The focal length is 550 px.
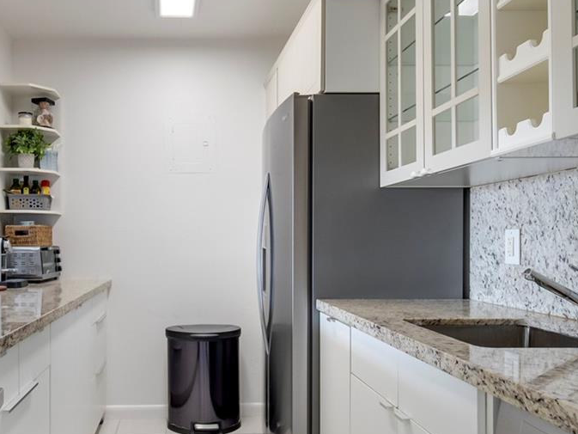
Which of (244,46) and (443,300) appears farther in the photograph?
(244,46)

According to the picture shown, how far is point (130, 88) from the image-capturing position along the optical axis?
3662mm

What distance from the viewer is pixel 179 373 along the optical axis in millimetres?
3232

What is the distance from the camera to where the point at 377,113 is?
93.8 inches

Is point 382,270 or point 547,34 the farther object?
point 382,270

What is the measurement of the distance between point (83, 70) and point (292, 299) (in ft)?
7.73

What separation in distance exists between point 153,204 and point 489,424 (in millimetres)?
2914

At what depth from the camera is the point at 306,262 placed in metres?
2.28

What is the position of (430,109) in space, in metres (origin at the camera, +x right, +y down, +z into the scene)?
(0.44, -0.35, 1.95)

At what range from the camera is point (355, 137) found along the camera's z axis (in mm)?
2347

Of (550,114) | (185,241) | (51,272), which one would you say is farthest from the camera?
(185,241)

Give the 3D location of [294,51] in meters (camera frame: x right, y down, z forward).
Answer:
(-0.01, -0.82, 2.86)

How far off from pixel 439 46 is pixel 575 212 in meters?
0.66

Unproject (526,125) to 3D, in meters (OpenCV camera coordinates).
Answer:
(0.55, -0.22, 1.47)

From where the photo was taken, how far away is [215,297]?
12.2 feet

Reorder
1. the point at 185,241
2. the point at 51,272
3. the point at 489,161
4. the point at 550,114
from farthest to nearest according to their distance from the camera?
the point at 185,241 → the point at 51,272 → the point at 489,161 → the point at 550,114

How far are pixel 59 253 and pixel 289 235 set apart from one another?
1.86m

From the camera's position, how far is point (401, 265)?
2.34m

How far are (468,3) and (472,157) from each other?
0.45 m

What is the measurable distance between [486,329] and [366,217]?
2.19 ft

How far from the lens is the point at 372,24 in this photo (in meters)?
2.42

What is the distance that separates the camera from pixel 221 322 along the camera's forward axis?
370 centimetres

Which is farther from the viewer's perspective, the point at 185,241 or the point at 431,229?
the point at 185,241
